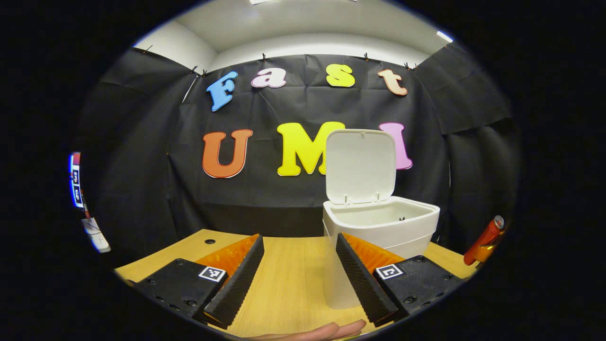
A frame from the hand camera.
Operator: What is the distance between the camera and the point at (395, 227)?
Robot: 154 millimetres
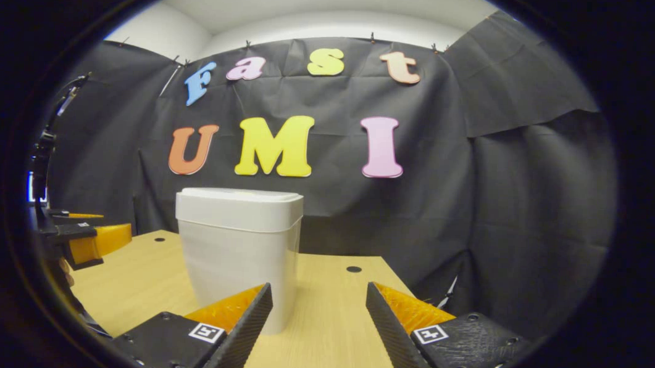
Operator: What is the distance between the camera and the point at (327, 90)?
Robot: 862 millimetres
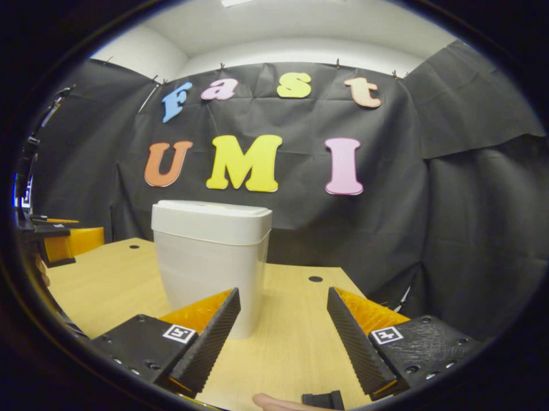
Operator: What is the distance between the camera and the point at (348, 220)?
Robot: 758 millimetres
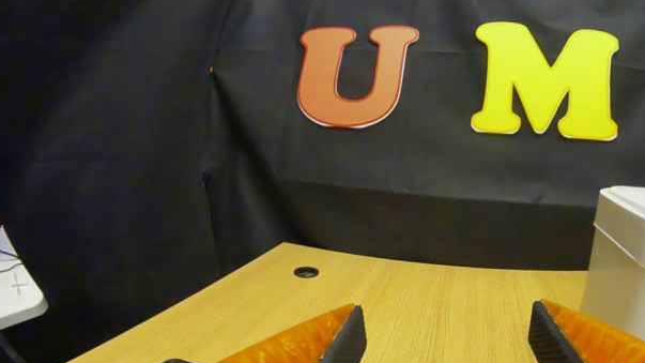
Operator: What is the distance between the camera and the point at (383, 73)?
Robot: 746 millimetres
